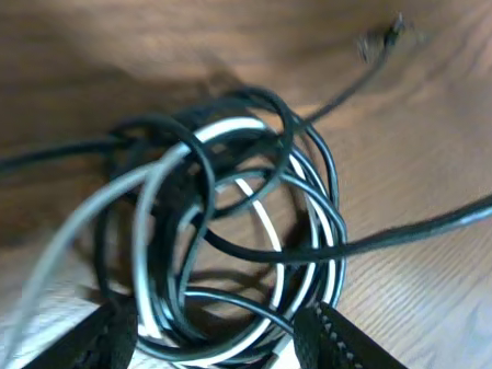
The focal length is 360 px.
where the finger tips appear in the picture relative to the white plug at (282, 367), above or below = above
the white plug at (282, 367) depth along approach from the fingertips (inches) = 1.6
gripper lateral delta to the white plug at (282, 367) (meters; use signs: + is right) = +0.031
